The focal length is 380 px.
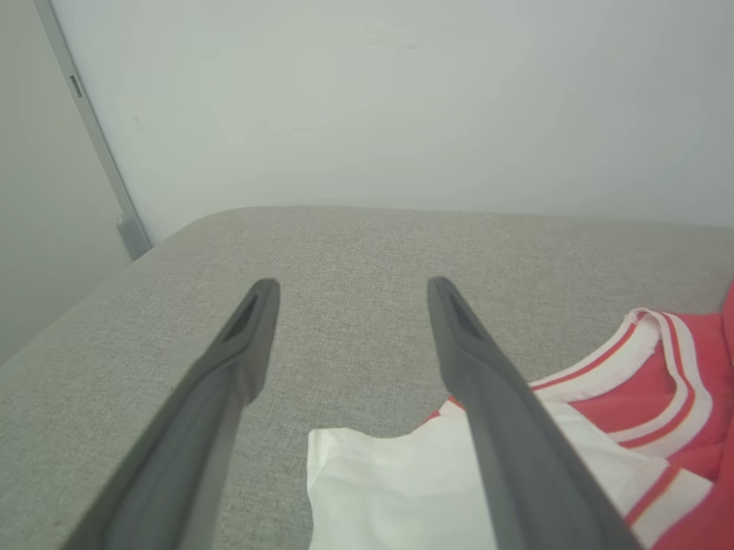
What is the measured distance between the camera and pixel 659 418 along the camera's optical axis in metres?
0.187

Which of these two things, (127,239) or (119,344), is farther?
(127,239)

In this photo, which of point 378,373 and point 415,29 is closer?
point 378,373

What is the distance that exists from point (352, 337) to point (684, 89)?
0.539 m

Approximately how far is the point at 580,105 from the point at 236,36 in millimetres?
510

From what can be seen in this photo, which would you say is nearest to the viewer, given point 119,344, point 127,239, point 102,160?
point 119,344

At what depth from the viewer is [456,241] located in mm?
362

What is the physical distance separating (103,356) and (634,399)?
349 millimetres

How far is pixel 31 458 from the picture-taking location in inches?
8.44

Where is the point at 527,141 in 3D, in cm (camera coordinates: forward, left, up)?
(53.7, -23.4, 19.5)

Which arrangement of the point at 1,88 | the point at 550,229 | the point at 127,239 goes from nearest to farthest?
the point at 550,229 → the point at 1,88 → the point at 127,239

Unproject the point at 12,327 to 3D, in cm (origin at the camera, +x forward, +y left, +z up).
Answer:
(60.0, 58.8, -8.8)

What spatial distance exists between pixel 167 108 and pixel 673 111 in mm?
784

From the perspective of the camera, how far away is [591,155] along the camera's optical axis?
0.527 meters

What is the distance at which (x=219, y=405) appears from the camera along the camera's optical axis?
0.229ft

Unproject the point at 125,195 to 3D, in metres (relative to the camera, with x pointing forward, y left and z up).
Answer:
(0.776, 0.512, 0.169)

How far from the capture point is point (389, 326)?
26.6cm

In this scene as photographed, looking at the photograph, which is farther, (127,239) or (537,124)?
(127,239)

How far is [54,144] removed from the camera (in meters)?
0.625

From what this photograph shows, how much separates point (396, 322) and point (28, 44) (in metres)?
0.747

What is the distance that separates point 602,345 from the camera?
235 mm

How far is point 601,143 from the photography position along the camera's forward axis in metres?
0.515

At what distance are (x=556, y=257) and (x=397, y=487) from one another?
239mm
